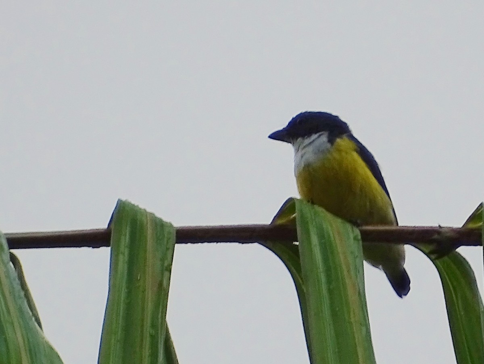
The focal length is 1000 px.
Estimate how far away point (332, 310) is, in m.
0.226
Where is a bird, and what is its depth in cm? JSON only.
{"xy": [344, 184], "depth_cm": 37.7}
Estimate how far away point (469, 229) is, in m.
0.246
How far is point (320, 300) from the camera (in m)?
0.226
